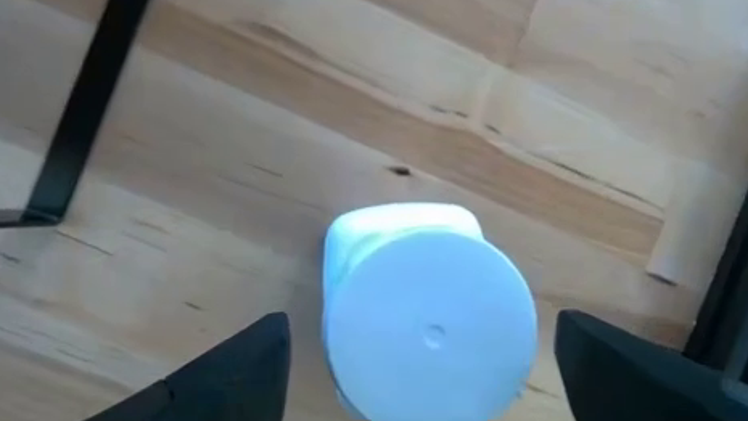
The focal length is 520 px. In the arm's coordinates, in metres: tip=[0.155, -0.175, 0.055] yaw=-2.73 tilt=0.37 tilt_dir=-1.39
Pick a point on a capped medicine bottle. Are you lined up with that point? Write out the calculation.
Capped medicine bottle: pixel (430, 339)
Where the gripper would land: (433, 333)
Gap right in the image ≈ -0.004 m
Gap up in the image ≈ 0.002 m
Image right, in the arm's axes = (cos(yaw), sin(yaw)) = (cos(-2.73), sin(-2.73)) = (-0.916, -0.400)
Image up, in the arm's axes = (-sin(yaw), cos(yaw)) = (0.400, -0.916)
Move = gap right × image right + gap up × image up = -0.004 × (-0.916, -0.400) + 0.002 × (0.400, -0.916) = (0.004, 0.000) m
Target = tip + move = (0.155, -0.175) + (0.004, 0.000) = (0.159, -0.175) m
Length of the move = √(0.004² + 0.000²) = 0.004 m
Lined up (within 0.02 m)? 0.004 < 0.02, so yes
